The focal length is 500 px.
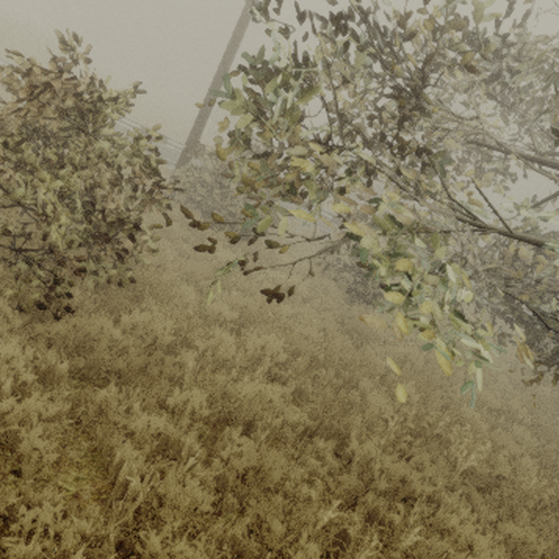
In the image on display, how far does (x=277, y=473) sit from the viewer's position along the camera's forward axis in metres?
4.62

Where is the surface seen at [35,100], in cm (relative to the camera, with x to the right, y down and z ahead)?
(-219, -164, 462)

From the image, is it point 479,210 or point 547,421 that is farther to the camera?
point 547,421

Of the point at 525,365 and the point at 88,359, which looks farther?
the point at 525,365

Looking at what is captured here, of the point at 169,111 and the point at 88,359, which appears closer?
the point at 88,359

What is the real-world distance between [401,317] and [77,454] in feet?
10.1

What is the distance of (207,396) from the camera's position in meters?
5.68

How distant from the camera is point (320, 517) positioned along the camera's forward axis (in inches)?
178

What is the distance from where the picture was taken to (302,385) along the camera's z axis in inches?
287

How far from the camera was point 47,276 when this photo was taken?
689cm

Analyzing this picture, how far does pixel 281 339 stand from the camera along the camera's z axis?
7.57 meters

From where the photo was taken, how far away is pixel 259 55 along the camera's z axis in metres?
4.54

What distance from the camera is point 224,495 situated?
4.92 m

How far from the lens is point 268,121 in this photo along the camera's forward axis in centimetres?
462

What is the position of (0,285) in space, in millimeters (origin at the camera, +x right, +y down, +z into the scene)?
(-2866, 39, 5473)

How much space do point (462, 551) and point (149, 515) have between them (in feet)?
10.3

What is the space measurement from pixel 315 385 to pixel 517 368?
945 centimetres

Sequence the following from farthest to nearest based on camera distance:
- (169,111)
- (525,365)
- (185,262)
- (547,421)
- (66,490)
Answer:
(169,111), (525,365), (547,421), (185,262), (66,490)

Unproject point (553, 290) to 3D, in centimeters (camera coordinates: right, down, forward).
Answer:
(461, 17, 808)

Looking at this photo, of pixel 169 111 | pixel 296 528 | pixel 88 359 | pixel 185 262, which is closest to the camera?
pixel 296 528

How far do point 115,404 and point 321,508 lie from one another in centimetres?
200

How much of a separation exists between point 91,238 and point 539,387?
11.0m

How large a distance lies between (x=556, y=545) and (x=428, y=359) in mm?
5186
